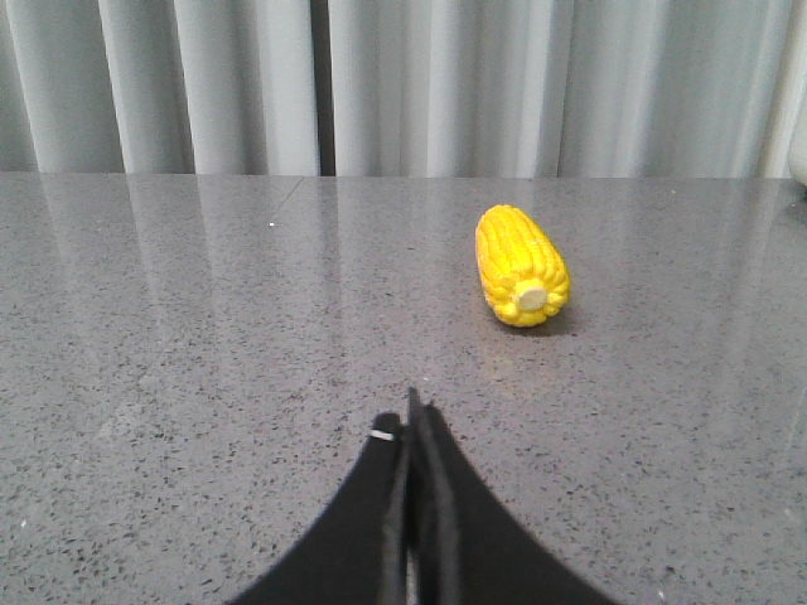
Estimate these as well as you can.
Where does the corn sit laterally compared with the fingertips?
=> right by 65 mm
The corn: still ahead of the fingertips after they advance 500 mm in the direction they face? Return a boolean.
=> false
